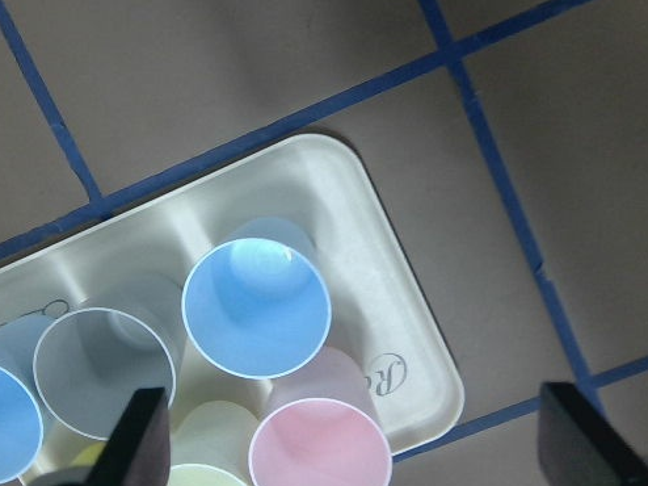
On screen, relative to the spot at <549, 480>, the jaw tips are higher.
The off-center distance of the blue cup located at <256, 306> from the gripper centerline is 4.3 centimeters to the left.
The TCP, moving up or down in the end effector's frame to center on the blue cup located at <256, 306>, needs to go 4.6 centimeters down.
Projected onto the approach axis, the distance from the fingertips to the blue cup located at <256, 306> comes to 21.8 centimeters.
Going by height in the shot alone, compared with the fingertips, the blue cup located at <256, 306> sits higher.
